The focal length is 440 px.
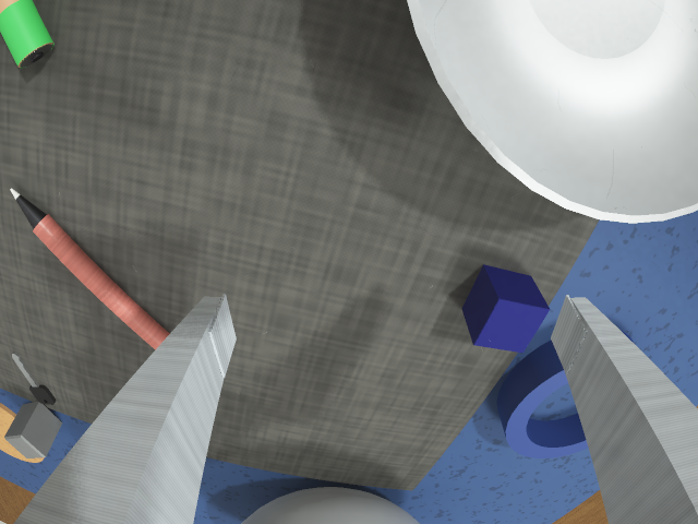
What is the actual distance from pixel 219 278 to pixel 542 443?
228 mm

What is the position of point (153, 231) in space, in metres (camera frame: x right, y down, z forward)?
(-0.092, -0.014, 0.192)

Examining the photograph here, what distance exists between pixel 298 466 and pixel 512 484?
18.4cm

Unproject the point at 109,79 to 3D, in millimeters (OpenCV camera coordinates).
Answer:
(-100, -76, 153)

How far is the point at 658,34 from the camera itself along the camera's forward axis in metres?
0.133

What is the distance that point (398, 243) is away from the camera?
195 millimetres

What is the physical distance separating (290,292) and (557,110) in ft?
0.473

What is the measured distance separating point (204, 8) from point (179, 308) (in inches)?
5.73

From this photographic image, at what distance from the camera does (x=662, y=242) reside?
0.196 meters

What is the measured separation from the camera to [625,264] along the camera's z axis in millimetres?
204

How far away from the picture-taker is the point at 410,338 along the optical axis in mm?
226

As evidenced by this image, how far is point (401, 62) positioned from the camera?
0.500 feet

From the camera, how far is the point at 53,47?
0.143m

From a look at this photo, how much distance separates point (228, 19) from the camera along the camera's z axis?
0.143 meters

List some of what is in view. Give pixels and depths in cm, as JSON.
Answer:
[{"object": "block", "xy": [504, 309], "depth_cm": 18.0}, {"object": "marker", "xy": [91, 274], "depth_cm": 19.3}, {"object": "key", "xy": [34, 388], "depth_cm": 25.6}]

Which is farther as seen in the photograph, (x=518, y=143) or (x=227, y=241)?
(x=227, y=241)
